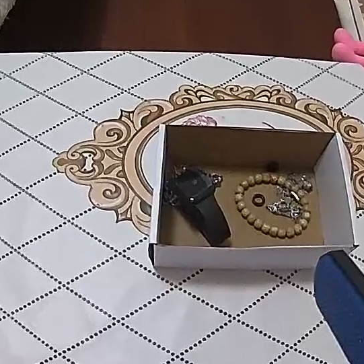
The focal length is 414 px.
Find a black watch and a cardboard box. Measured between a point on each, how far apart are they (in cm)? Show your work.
Black watch: at (200, 204), depth ≈ 37.0 cm
Cardboard box: at (250, 257), depth ≈ 34.1 cm
Offset in the image plane ≈ 6.1 cm
Depth offset = 37.0 - 34.1 = 2.9 cm
Straight-line distance = sqrt(offset in the image plane^2 + depth offset^2) = sqrt(6.1^2 + 2.9^2) = 6.8 cm
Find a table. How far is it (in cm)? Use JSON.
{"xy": [72, 348], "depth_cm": 34.0}
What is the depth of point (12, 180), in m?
0.443
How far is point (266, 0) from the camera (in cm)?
131.5
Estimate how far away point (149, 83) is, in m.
0.518
